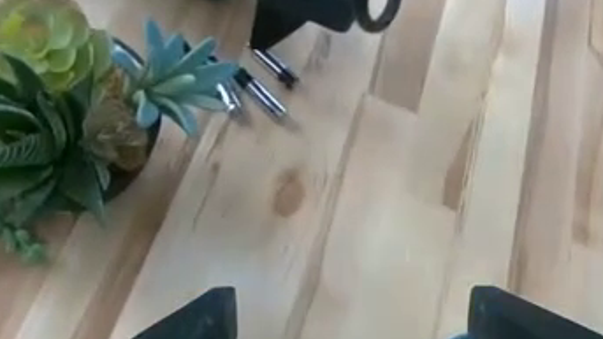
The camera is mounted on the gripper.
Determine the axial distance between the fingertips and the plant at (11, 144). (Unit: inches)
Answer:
5.3
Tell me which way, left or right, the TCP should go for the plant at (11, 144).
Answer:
left
